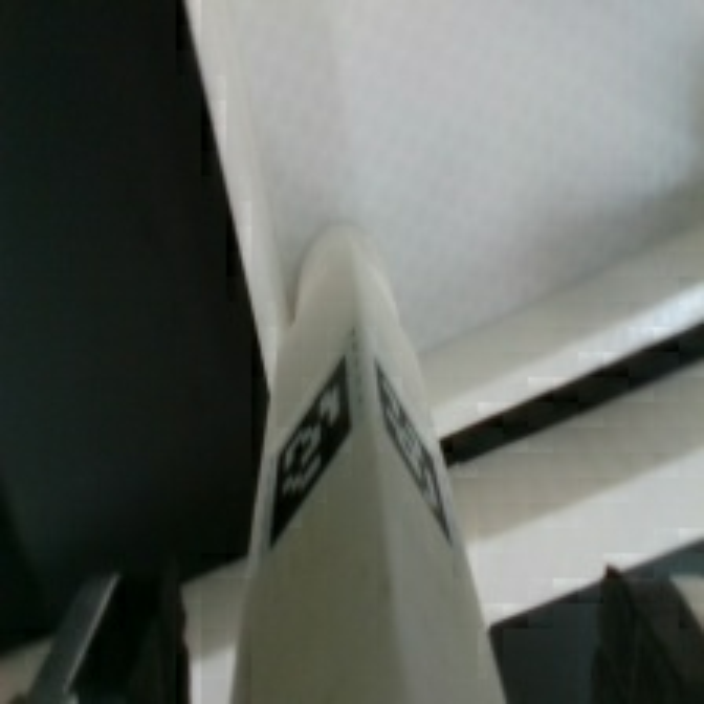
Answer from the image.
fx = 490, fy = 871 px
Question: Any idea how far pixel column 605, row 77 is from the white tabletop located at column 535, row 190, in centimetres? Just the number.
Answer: 3.0

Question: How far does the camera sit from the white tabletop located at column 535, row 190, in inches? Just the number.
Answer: 6.9

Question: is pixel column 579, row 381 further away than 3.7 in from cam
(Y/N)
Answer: Y

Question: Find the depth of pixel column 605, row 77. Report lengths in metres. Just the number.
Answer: 0.168

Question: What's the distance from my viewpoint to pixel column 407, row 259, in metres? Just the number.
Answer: 0.176

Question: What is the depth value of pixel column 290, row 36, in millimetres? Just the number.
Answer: 158

